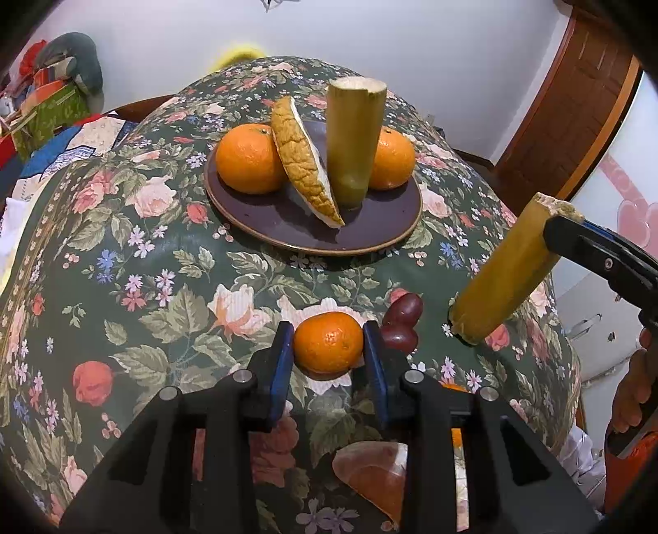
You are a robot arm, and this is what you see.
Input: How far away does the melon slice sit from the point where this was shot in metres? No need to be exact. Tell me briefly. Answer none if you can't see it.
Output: Roughly 0.14 m.
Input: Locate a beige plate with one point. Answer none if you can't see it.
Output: none
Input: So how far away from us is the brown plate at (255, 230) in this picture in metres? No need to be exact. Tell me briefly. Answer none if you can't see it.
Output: Approximately 0.16 m.
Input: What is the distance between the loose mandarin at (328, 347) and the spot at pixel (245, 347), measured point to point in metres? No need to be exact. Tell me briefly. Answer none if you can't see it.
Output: Roughly 0.05 m in a straight line.
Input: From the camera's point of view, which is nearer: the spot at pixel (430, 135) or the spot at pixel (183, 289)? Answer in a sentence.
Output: Pretty sure it's the spot at pixel (183, 289).
